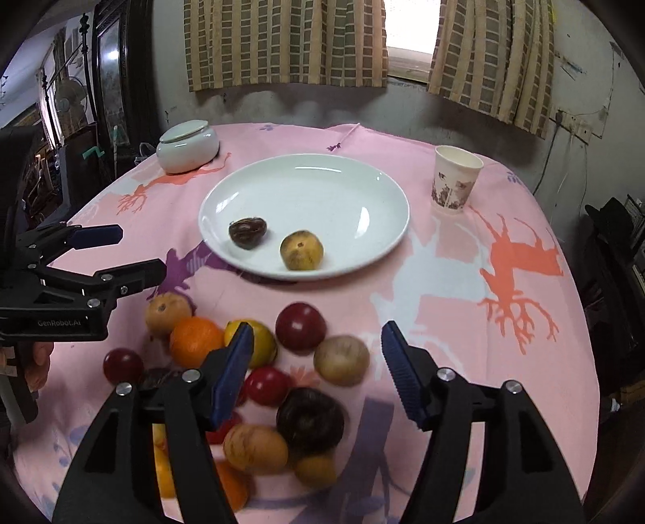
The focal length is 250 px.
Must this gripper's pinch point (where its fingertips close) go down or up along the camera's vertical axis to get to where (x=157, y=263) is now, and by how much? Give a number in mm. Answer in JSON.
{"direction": "up", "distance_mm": 36}

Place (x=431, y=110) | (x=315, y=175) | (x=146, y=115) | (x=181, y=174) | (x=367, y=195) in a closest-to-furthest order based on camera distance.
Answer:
(x=367, y=195) < (x=315, y=175) < (x=181, y=174) < (x=431, y=110) < (x=146, y=115)

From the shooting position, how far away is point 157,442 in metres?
0.113

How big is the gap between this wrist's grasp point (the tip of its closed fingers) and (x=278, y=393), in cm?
6.4

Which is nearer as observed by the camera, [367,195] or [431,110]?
[367,195]

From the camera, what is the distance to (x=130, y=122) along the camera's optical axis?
916mm

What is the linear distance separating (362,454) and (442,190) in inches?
12.55

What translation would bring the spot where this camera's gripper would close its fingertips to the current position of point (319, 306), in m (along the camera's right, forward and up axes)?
(-0.001, 0.094, -0.003)

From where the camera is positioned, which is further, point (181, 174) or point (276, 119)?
point (276, 119)

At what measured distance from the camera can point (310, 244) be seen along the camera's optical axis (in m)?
0.226

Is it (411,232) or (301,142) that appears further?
(301,142)

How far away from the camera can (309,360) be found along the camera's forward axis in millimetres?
188

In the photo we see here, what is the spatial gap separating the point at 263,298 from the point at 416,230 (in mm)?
199

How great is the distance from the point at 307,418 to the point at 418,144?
0.549m

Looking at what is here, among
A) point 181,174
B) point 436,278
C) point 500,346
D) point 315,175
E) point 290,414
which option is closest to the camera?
point 290,414

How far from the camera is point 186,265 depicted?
252 mm

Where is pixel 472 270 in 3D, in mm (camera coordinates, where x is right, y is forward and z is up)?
(170, 238, -8)

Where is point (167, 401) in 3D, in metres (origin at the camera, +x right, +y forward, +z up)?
(-0.047, 0.057, -0.043)

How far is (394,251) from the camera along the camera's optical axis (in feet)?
0.882

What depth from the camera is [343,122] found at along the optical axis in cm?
90.7

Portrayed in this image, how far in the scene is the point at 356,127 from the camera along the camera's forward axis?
0.514 m

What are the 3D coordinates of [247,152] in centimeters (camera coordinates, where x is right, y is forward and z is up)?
(-14.1, 43.7, 21.5)

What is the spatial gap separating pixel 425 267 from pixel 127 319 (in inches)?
12.95

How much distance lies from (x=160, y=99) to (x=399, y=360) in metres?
1.707

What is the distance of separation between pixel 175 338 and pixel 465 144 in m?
1.065

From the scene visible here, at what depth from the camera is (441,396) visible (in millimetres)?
67

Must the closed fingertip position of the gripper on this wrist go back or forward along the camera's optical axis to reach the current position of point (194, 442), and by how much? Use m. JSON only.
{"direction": "back", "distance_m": 0.084}
